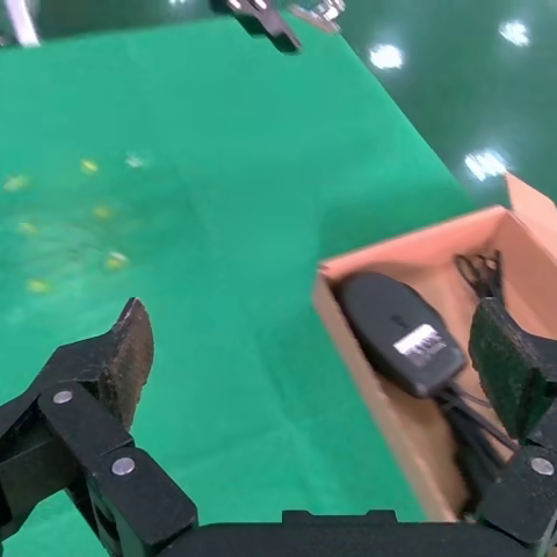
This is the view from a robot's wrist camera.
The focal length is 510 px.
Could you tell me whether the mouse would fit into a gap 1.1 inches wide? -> no
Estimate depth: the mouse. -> 13.6 inches
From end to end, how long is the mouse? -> 3.9 inches
